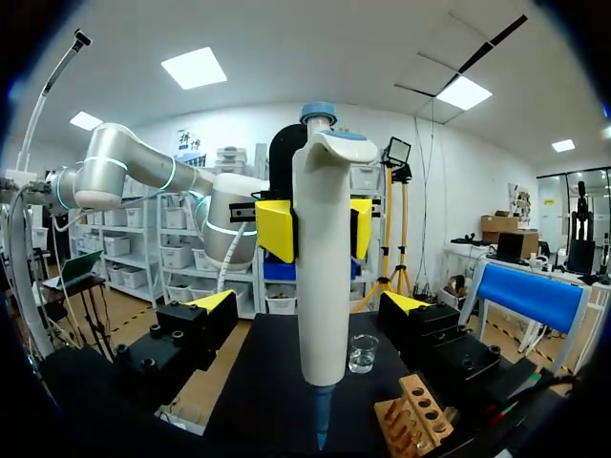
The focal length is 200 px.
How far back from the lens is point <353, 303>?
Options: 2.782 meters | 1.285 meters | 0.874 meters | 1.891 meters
1.891 meters
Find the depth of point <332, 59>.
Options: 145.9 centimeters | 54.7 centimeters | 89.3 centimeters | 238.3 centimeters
145.9 centimeters
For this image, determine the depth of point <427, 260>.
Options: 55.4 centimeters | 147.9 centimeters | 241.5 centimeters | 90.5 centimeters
241.5 centimeters
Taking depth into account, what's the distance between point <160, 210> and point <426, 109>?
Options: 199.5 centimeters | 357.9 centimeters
357.9 centimeters
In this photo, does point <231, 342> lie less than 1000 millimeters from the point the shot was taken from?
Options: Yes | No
No
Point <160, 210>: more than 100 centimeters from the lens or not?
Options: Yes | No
Yes
